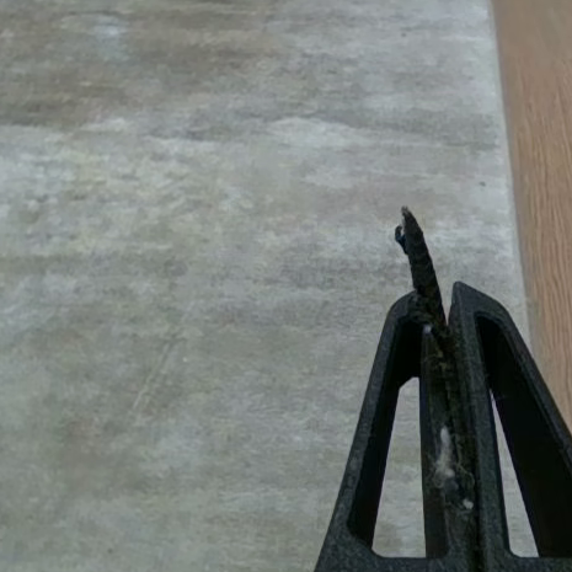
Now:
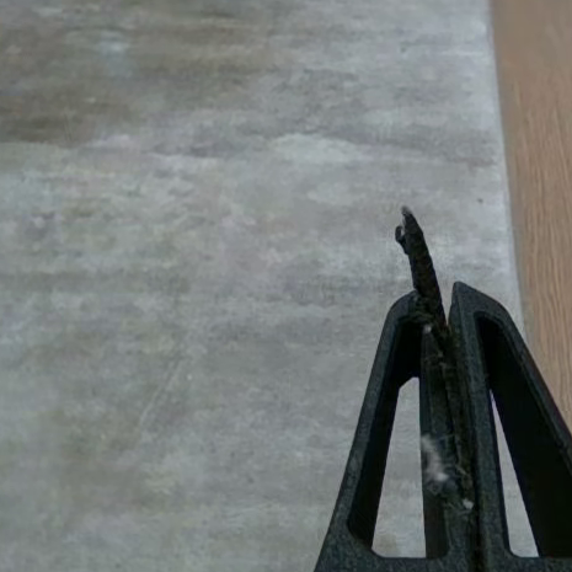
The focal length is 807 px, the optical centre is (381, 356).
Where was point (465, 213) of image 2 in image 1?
[467, 196]
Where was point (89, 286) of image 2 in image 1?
[82, 268]
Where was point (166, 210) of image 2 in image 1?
[162, 194]
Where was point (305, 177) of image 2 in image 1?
[304, 161]
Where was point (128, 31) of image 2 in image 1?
[124, 16]
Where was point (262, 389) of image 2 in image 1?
[260, 372]
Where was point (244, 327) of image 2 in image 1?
[241, 310]
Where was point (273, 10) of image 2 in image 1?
out of view
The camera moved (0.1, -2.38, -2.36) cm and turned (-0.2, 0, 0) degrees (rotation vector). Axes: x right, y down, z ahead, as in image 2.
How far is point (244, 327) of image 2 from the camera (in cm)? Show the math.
In image 1: (241, 310)
Lens distortion: small
With the camera's turn undone = (241, 310) rotated by (0.2, 0, 0) degrees = (241, 307)
Disparity in y = 307 - 327 = -20 px
Pixels from centre = 307 - 356 = -49 px
Depth = (focal length · move down - pixels from centre · move ahead) / disparity = (807 · (-2.38) - (-49) · (-2.36)) / (-20) = (-1920.66 - 115.64) / (-20) = -2036.3 / (-20) = 101.8 cm
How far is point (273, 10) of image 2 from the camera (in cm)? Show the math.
In image 1: out of view, so can't triangulate
Depth ≈ 154.7 cm
